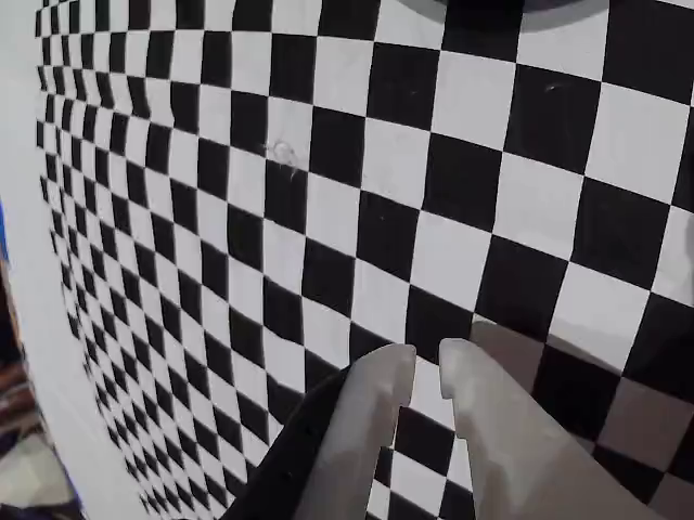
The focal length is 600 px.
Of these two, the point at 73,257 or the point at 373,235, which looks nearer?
the point at 373,235

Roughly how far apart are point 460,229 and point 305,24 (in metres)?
0.072

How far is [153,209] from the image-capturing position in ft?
0.782

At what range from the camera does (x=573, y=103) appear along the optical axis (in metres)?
0.115

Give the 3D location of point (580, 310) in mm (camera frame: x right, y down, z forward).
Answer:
(42, 12, 127)

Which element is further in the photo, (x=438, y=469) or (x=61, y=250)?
(x=61, y=250)

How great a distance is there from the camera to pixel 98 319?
1.068 feet

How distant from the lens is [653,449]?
0.400ft

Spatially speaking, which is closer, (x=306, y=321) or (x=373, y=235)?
(x=373, y=235)

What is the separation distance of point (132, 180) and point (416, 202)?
0.515ft

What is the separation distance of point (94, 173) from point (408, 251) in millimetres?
201

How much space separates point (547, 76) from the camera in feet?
0.382

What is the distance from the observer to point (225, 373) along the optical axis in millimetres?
235

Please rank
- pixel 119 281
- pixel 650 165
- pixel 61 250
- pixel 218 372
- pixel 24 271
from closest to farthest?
pixel 650 165 → pixel 218 372 → pixel 119 281 → pixel 61 250 → pixel 24 271

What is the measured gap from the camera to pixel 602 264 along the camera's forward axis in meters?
0.120

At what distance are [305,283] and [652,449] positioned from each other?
0.115 meters

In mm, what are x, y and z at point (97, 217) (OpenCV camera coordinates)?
(-156, -20, 281)

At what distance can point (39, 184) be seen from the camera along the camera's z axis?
354 mm

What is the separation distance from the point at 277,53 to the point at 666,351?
13.3cm

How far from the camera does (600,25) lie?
10.5cm

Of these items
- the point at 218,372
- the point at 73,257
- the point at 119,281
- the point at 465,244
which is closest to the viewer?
the point at 465,244

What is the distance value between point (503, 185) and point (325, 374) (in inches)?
3.64

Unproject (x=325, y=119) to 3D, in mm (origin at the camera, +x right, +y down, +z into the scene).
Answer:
(-18, -37, 160)
